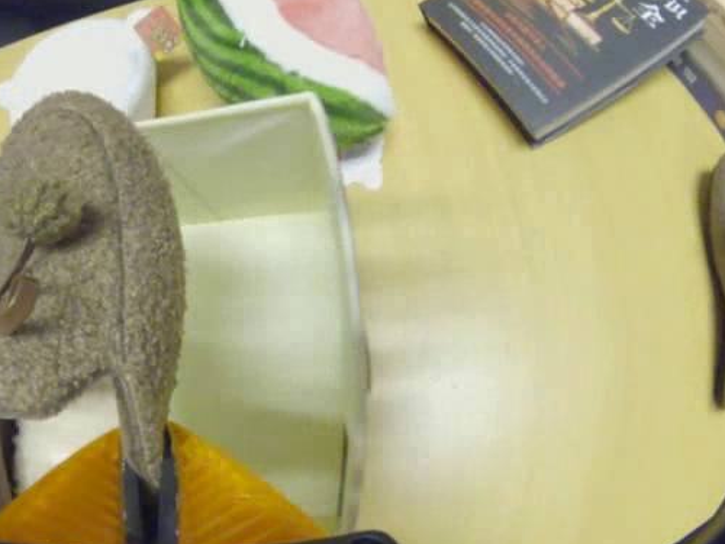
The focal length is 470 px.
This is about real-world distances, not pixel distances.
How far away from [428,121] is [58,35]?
34.6cm

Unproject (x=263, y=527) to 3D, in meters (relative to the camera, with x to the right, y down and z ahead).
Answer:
(-0.015, 0.065, 0.089)

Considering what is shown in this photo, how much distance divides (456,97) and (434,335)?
23.8cm

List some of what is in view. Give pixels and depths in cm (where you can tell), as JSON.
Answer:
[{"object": "open box", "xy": [296, 302], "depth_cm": 33.7}, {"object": "fuzzy brown shoe", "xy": [79, 260]}]

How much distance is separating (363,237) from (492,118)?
17.7 cm

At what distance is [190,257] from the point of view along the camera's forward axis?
1.142ft

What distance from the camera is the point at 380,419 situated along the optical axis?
0.327m

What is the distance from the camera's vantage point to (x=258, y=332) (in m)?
0.330

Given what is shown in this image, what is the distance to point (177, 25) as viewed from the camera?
34.9 cm

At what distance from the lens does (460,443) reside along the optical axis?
1.047 ft

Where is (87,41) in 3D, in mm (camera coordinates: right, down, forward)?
(-217, -229, 301)

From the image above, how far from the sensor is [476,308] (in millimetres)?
347

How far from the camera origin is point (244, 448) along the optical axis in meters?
0.307

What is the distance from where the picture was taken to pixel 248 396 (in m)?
0.317

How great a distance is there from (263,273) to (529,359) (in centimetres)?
22.1

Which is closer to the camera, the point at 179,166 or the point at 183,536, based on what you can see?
the point at 183,536

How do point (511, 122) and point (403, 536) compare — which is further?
point (511, 122)
